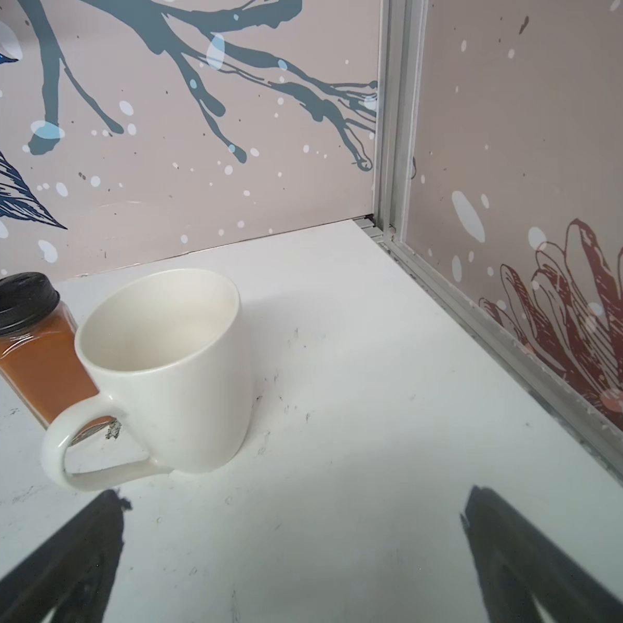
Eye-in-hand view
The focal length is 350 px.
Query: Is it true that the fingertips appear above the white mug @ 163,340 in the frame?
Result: No
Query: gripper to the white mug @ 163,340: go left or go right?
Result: Left
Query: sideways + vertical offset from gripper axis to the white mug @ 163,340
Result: Left by 8.7 cm and down by 2.9 cm
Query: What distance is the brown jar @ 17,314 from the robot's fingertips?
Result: ~18.9 cm
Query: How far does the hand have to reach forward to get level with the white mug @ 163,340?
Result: ~12.6 cm
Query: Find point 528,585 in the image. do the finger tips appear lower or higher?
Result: Higher
